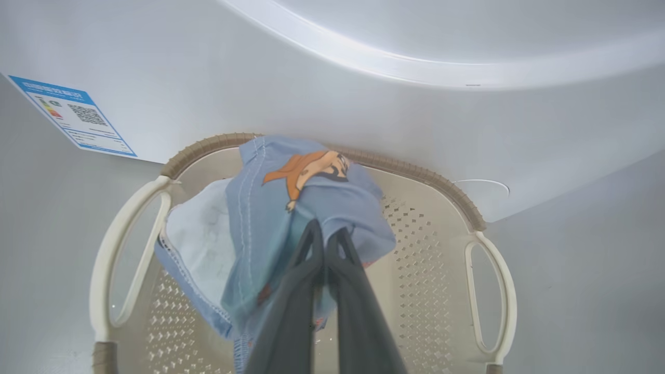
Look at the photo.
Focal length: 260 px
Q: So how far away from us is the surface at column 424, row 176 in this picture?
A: 10 inches
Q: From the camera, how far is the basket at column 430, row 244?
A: 11 inches
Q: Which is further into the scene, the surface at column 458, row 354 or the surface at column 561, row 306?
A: The surface at column 561, row 306
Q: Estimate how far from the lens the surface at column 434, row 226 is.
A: 11 inches
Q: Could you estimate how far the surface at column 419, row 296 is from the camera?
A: 11 inches
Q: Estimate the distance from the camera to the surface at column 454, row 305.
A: 9 inches
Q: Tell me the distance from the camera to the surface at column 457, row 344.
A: 8 inches
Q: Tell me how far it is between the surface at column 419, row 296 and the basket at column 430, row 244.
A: 2 inches
